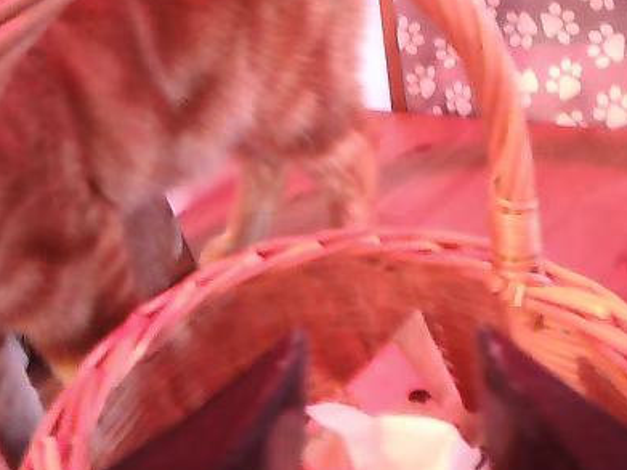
### Looking from the camera, how much further away is pixel [594, 161] than pixel [518, 461] (centimetres)? Round it. Number only.
42

### camera distance: pixel [618, 323] less than pixel [408, 137]?
Yes

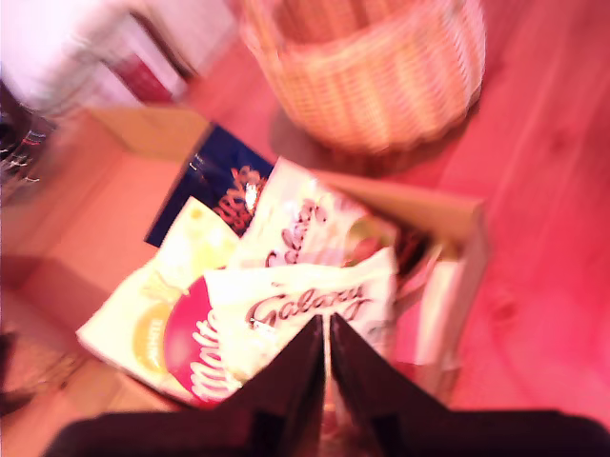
### Looking from the camera, how much further away is pixel [406, 248] than pixel [494, 377] (centimetres)? Round it. Number only.
4

### camera distance: pixel [278, 437] less than the red bag near [192, 347]?
Yes

